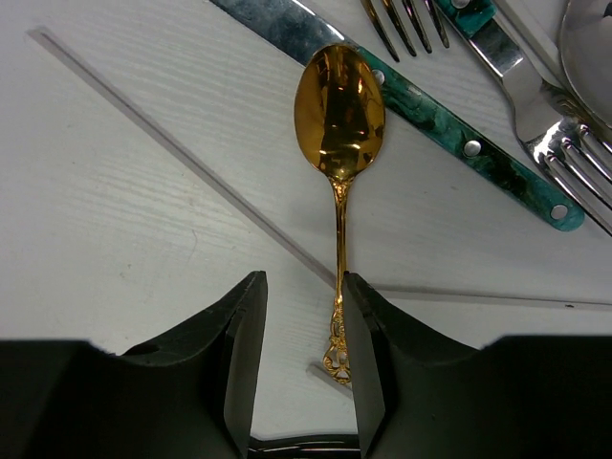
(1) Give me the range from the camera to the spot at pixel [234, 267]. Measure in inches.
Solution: Estimated at 7.4 inches.
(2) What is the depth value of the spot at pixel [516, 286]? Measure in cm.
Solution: 17.6 centimeters or so.
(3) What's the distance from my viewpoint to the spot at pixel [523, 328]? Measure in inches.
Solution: Looks like 7.3 inches.
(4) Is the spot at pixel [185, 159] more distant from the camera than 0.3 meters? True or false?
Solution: false
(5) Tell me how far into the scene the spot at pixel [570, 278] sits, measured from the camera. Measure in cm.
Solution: 17.1 centimeters.
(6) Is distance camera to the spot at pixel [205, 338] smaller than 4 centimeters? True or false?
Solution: false
